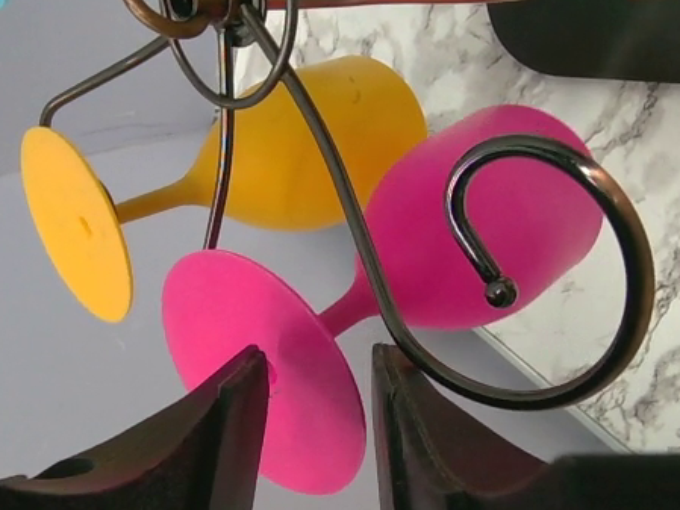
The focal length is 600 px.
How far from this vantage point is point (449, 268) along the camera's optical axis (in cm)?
18.1

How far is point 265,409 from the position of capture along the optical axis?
15.2cm

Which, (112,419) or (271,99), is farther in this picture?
(112,419)

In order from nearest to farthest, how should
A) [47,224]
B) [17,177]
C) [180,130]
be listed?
[47,224] < [17,177] < [180,130]

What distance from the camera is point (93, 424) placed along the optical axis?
41.6 cm

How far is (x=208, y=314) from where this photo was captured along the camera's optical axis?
15.0 cm

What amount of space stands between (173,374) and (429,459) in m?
0.42

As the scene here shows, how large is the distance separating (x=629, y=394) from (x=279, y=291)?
0.42 m

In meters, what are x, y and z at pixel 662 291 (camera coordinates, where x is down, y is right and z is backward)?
(0.026, 0.228, -0.414)

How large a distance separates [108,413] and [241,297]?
338 mm

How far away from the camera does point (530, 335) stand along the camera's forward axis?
502 mm

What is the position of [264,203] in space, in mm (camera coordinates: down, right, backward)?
(-23, -34, -268)

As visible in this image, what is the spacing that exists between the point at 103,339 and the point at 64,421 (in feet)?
0.26

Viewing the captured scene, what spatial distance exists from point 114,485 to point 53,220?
0.631 ft

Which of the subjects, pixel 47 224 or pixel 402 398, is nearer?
pixel 402 398

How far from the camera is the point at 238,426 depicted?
115 millimetres

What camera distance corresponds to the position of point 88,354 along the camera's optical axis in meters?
0.46

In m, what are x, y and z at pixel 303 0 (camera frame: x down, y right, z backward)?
(-0.070, -0.010, -0.167)

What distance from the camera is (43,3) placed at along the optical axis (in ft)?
1.74

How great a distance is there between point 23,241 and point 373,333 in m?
0.33

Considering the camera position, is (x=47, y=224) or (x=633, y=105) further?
(x=633, y=105)

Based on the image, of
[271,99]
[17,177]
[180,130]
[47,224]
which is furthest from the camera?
[180,130]

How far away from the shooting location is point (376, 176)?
281 millimetres
